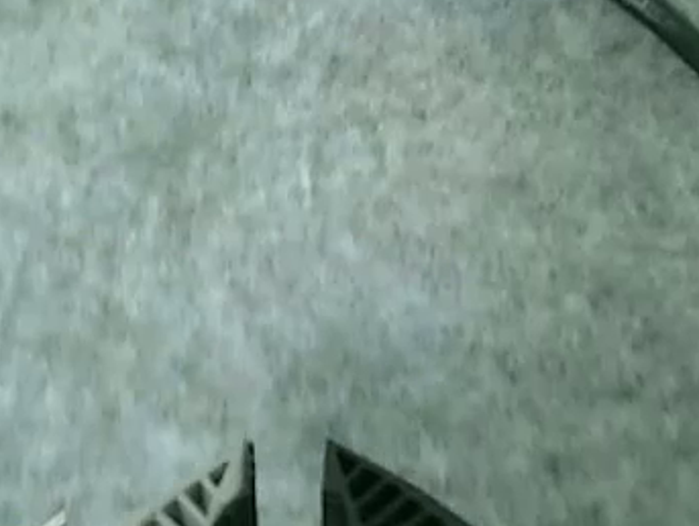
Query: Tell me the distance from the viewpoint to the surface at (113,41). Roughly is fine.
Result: 15 cm
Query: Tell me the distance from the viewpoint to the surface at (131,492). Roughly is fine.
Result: 14 cm
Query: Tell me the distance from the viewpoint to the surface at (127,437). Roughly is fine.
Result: 14 cm
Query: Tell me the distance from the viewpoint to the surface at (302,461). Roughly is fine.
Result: 14 cm
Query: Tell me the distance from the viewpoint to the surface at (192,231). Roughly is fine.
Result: 14 cm
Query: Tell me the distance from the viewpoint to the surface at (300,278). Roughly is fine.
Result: 14 cm
